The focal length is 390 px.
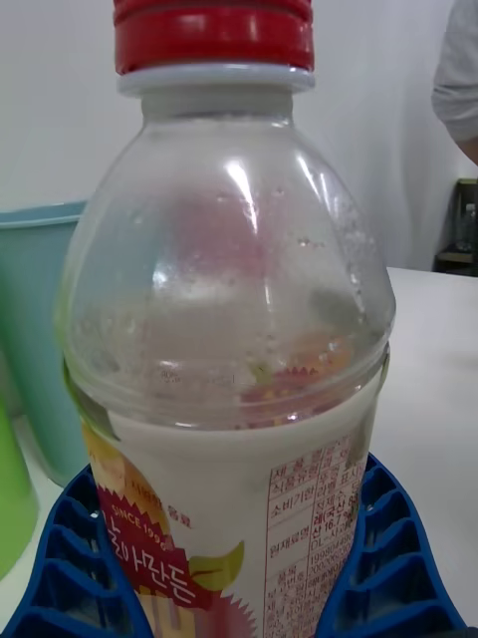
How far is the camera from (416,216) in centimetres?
119.0

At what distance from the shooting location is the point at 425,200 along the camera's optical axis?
1211 millimetres

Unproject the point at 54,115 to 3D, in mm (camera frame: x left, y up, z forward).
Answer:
(198, 224, 421)

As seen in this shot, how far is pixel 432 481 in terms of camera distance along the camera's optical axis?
12.03 inches

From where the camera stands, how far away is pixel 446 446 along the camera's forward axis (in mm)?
340

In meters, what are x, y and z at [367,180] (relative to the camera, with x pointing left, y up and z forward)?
(-0.312, 0.335, 0.929)

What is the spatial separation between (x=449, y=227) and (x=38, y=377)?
1526mm

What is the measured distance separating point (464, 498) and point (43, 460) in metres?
0.34

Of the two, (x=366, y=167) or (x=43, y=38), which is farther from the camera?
(x=366, y=167)

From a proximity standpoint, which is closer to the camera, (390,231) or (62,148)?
(62,148)

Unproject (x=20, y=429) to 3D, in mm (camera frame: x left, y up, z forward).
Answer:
(220, -109, 396)

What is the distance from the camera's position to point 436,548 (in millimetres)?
254

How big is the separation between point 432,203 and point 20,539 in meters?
1.37

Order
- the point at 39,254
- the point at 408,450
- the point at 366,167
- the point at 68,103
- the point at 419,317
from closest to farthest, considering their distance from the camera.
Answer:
the point at 39,254, the point at 408,450, the point at 68,103, the point at 419,317, the point at 366,167

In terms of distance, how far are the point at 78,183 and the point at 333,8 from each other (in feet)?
1.92

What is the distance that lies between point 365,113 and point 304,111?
0.23 m

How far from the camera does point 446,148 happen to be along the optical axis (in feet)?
4.02

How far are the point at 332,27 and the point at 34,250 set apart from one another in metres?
0.74

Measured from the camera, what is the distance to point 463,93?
777 millimetres

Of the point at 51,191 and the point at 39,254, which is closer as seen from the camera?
the point at 39,254

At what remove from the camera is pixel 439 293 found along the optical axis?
26.52 inches

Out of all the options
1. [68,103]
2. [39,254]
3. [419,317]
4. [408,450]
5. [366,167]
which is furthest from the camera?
[366,167]

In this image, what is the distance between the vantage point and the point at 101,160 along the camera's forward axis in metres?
0.47
